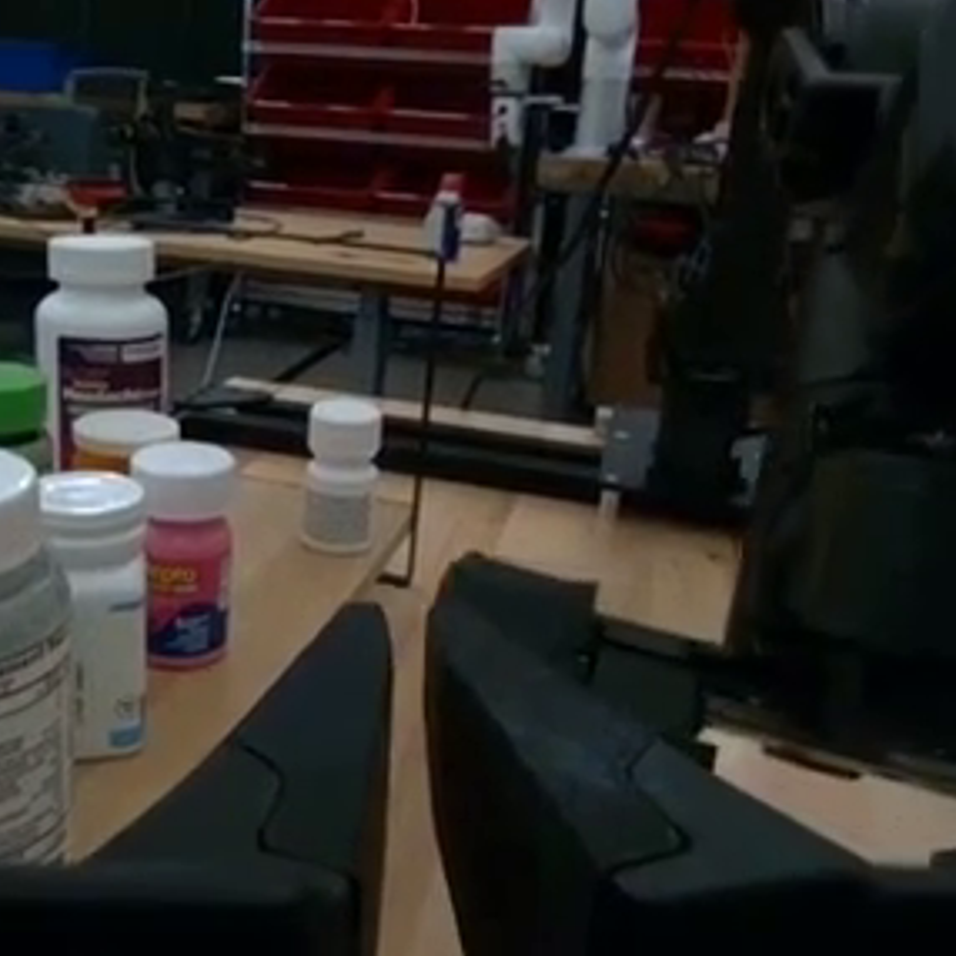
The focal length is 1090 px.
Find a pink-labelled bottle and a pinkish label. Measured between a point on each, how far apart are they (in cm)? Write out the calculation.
Pink-labelled bottle: at (185, 476), depth ≈ 38.6 cm
Pinkish label: at (192, 583), depth ≈ 40.3 cm
Difference across the image ≈ 4.0 cm
Depth difference = 40.3 - 38.6 = 1.7 cm
Distance = sqrt(difference across the image^2 + depth difference^2) = sqrt(4.0^2 + 1.7^2) = 4.3 cm
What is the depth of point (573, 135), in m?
2.356
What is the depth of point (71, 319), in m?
0.527
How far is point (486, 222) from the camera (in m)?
2.601
